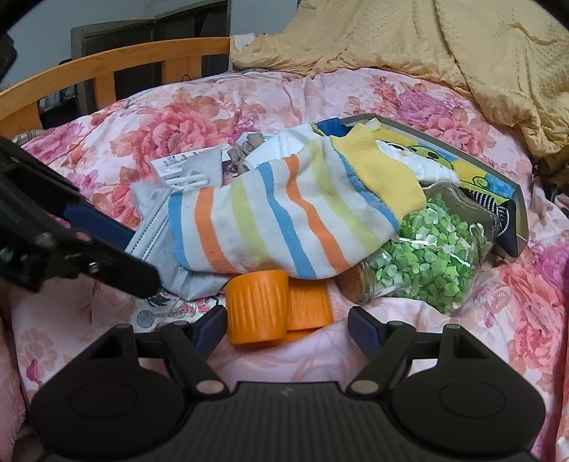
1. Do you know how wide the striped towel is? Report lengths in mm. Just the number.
91
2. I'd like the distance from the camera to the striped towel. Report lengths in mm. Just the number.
184
